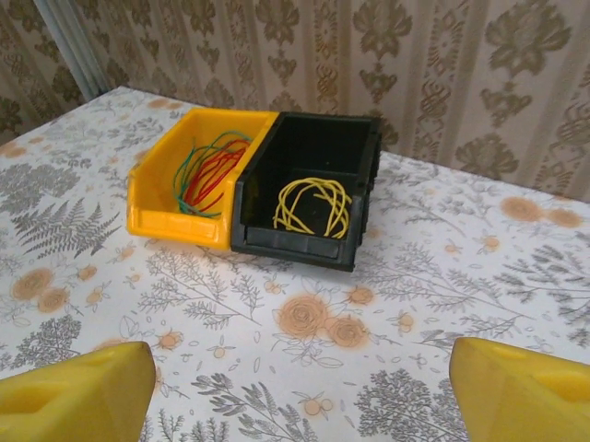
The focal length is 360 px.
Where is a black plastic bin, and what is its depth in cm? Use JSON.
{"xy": [306, 145], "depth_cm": 44.7}
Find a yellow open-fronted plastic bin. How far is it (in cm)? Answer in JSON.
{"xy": [154, 215], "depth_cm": 37.3}
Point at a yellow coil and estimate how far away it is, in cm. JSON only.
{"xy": [333, 192], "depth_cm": 42.1}
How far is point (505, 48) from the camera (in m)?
0.34
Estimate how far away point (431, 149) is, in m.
0.45
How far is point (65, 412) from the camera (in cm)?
6.1
